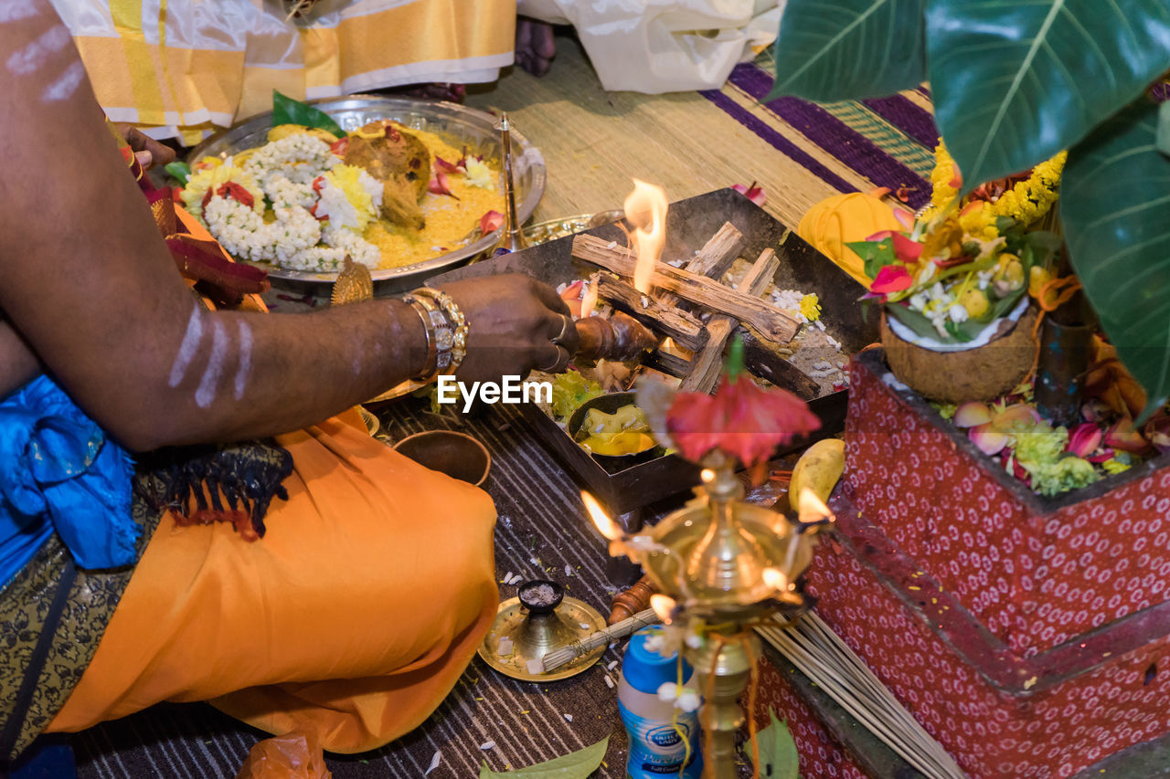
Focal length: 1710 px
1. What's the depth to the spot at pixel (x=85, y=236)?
4.2 feet
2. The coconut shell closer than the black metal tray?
Yes
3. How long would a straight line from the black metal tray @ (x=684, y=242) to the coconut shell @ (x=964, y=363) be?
2.7 feet
